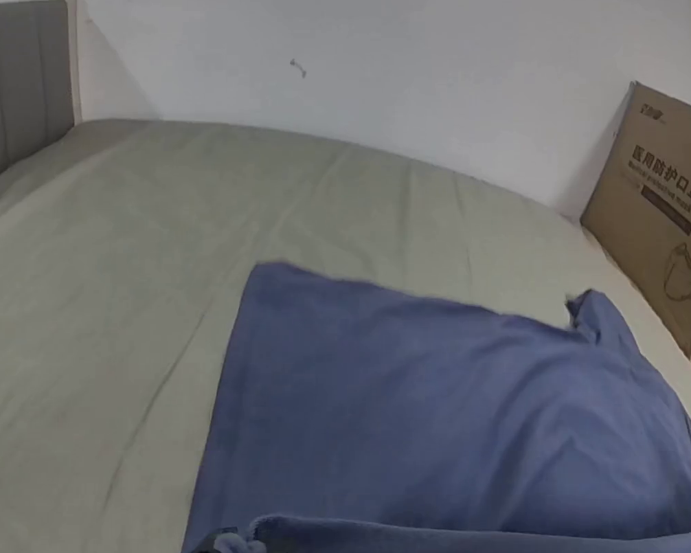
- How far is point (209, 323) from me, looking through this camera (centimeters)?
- 32.5 centimeters.
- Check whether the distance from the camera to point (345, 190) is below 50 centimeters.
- No.
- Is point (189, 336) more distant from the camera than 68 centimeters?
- No.
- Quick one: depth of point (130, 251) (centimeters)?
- About 38.8 centimeters from the camera.
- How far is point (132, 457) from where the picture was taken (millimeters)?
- I'd say 203 millimeters.
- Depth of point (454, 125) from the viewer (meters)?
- Maybe 1.006 meters.
